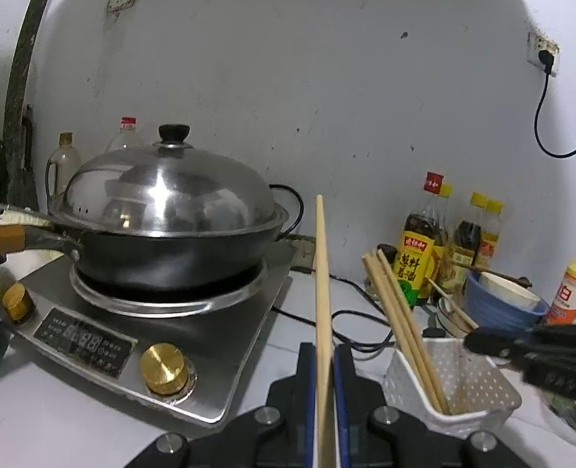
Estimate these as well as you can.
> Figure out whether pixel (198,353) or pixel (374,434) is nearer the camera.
pixel (374,434)
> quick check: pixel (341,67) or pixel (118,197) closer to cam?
pixel (118,197)
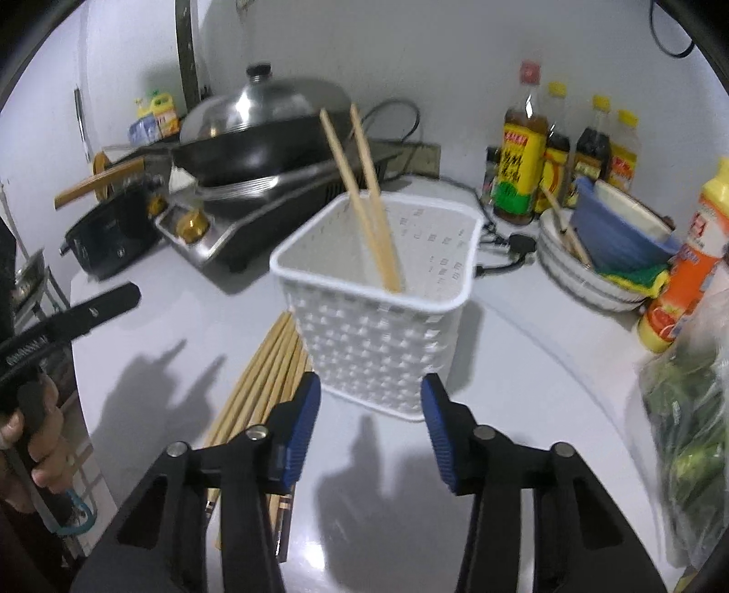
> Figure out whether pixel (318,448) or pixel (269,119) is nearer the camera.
pixel (318,448)
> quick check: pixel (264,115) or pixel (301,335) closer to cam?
pixel (301,335)
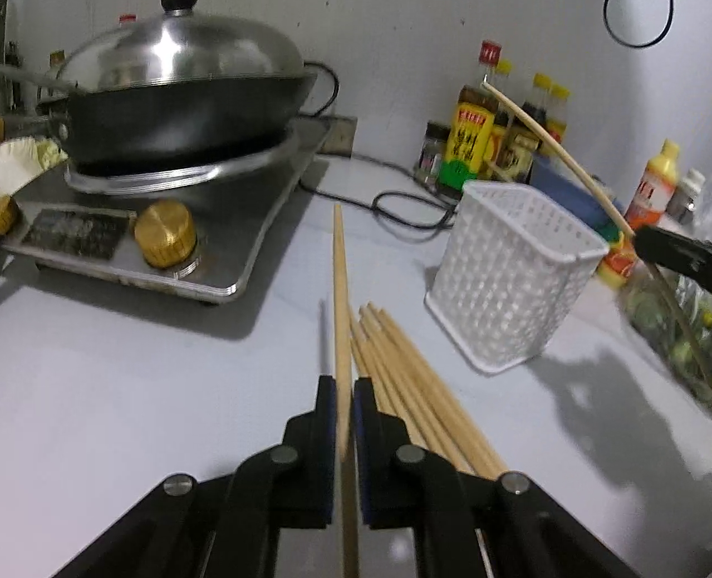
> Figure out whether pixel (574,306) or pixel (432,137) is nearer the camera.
pixel (574,306)
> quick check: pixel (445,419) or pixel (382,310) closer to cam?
pixel (445,419)
